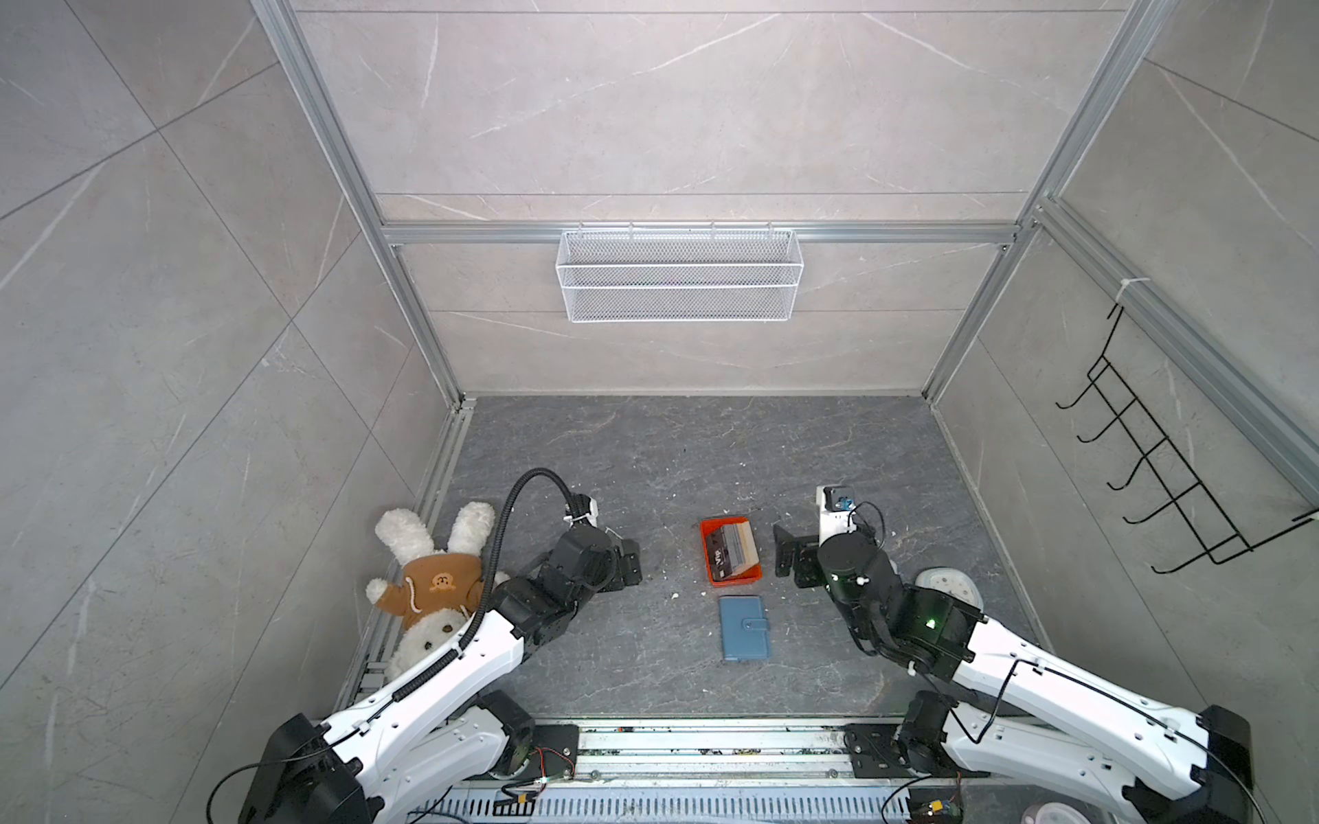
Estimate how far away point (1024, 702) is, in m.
0.481
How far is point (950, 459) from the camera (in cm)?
118.0
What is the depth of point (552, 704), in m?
0.795
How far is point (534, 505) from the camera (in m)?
1.032
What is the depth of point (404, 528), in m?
0.878
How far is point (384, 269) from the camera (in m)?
0.967
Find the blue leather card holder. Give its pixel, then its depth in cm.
(747, 632), 85.5 cm
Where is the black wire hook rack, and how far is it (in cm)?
(1192, 503), 65.7 cm
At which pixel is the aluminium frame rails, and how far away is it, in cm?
(1006, 231), 94.8 cm
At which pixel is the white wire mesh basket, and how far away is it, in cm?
(593, 279), 90.7 cm
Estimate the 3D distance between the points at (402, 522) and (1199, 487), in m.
1.160
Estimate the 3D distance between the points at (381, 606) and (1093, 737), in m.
0.916
